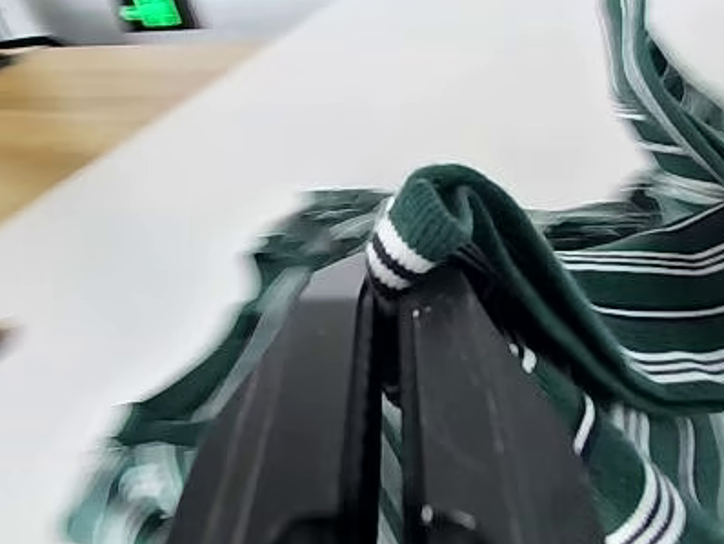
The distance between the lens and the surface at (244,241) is 0.38m.
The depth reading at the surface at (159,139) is 0.54m.
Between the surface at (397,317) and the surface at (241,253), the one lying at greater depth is the surface at (241,253).
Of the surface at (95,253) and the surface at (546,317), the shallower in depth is the surface at (546,317).
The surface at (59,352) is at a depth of 0.33m.
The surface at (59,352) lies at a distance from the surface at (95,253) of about 0.10m.
